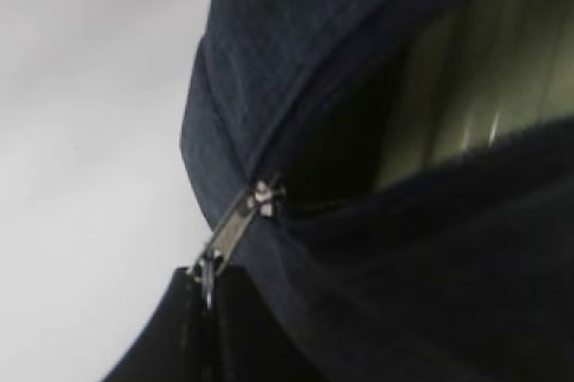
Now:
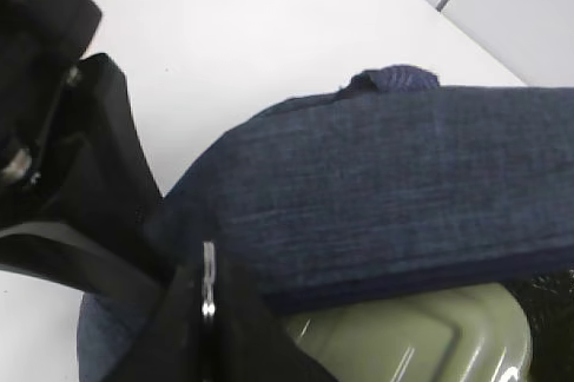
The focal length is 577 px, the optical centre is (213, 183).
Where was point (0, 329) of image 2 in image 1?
[103, 186]
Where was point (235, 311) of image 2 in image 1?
on the gripper
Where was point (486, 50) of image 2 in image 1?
out of view
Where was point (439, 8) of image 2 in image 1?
out of view
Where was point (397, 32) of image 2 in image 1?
out of view
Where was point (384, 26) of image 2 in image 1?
out of view
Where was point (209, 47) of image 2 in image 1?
out of view
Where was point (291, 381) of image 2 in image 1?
on the gripper
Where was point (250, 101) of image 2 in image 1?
out of view
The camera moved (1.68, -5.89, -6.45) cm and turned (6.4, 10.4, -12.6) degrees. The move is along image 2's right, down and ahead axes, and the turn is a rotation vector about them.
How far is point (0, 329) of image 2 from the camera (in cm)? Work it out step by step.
Same point in image 1: (103, 186)
Lens distortion: small
With the camera's turn undone = (103, 186) rotated by (-6.4, -10.4, 12.6) degrees = (-16, 215)
Parallax in y = 215 - 329 = -114 px
Pixels from centre = 215 - 183 = 32 px
Depth = (focal length · move down - pixels from centre · move ahead) / parallax = (577 · (-5.89) - 32 · (-6.45)) / (-114) = (-3398.53 - (-206.4)) / (-114) = -3192.13 / (-114) = 28.0 cm
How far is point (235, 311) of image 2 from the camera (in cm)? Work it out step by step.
Same point in image 1: it moves with the camera, so can't triangulate
Depth ≈ 9.6 cm
